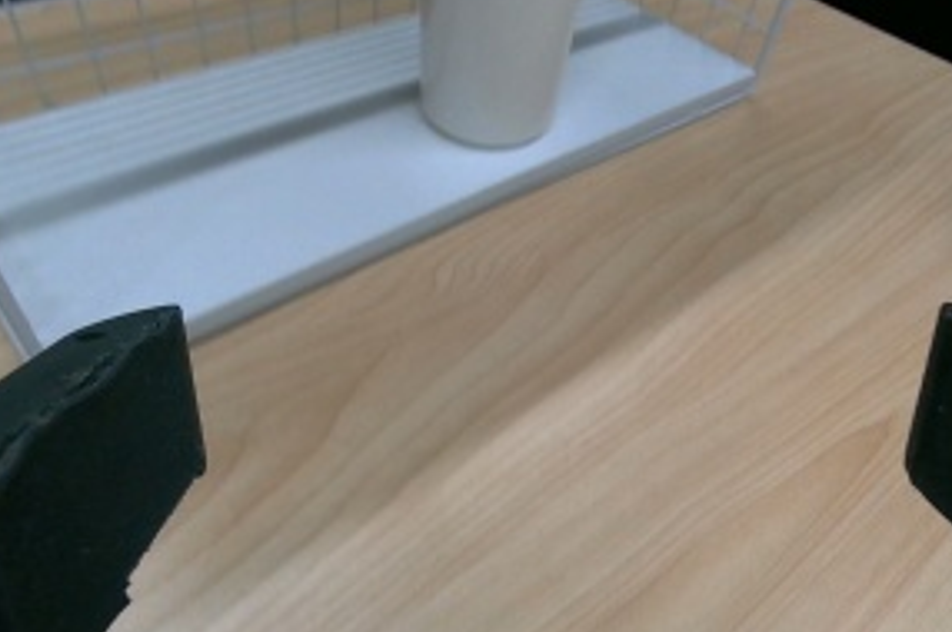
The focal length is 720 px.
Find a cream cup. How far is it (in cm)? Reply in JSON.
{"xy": [497, 38], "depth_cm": 29.1}
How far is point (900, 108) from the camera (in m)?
0.46
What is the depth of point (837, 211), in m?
0.37
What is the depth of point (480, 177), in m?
0.32
